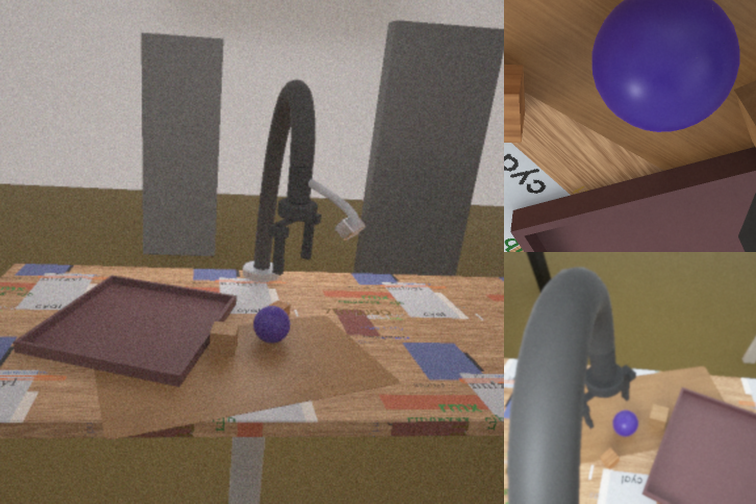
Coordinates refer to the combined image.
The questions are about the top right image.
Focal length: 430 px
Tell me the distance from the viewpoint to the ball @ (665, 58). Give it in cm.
17.6 centimeters
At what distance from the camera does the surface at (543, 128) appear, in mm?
265 millimeters
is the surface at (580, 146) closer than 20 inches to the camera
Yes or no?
yes
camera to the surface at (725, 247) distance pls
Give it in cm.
34.8 centimeters
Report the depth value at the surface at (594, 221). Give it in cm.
31.4 centimeters
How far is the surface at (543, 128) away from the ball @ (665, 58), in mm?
115 millimeters
